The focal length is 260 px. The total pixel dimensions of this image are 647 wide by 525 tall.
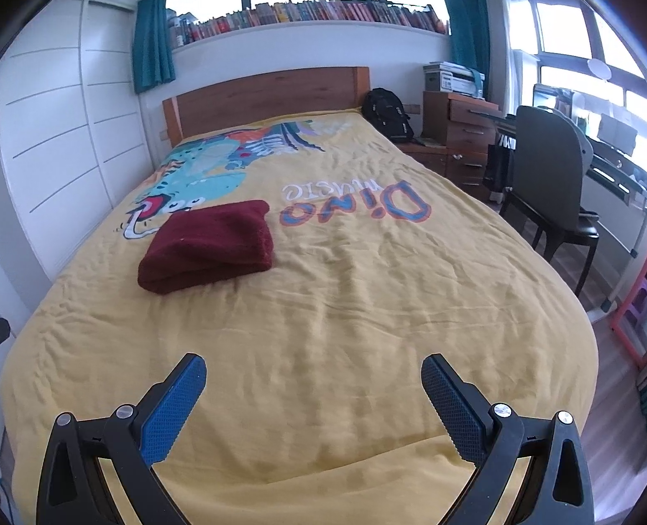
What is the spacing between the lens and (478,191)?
175.6cm

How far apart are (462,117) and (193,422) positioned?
79.36 inches

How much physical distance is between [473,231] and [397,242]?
0.641 ft

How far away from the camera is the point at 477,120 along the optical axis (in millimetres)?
1397

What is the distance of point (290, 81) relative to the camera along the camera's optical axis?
1522 millimetres

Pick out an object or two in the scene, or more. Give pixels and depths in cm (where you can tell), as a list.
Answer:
- black backpack (388,115): 155.8 cm
- black chair (551,170)

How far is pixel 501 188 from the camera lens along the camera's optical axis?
1469 mm

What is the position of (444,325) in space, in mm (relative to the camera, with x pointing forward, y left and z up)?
(313, -164, -82)

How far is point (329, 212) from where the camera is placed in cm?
56.4

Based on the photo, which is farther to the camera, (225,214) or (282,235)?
(282,235)

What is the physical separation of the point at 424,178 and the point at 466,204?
0.674 ft

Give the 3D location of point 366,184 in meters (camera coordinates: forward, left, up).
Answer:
(0.720, -0.126, 0.227)

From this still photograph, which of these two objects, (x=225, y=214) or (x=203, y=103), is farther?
(x=203, y=103)

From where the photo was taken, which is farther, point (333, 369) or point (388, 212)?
point (388, 212)

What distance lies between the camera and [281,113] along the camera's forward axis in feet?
5.383

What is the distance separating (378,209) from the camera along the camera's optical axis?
558 millimetres

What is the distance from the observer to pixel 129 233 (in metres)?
0.626

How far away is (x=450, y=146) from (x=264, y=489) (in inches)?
78.82
